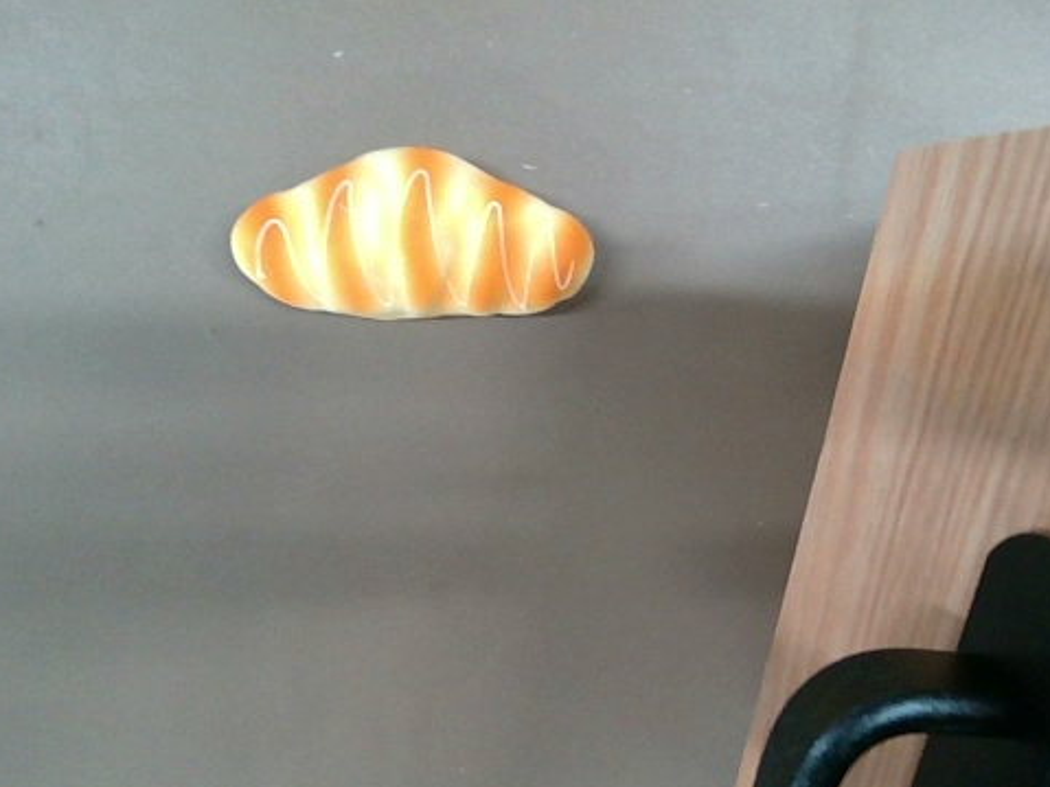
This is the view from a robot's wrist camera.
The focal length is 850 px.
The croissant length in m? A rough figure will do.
0.13
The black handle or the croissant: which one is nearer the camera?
black handle
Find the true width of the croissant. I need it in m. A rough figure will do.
0.06
